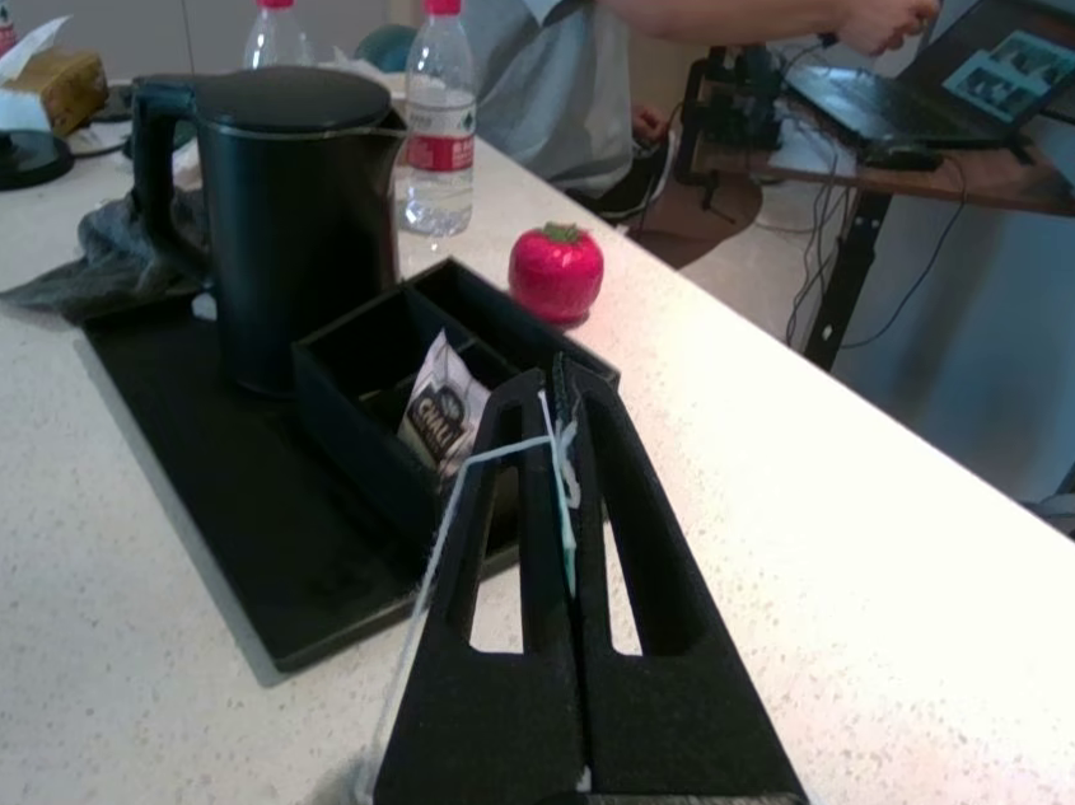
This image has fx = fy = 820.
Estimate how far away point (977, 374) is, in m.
1.575
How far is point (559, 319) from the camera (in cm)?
64.9
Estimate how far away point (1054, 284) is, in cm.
141.5
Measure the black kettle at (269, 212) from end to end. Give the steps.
Actual size ≈ 20.9 cm
Endpoints: (269, 69), (269, 393)
Apparent size = 393 - 69 = 324 px
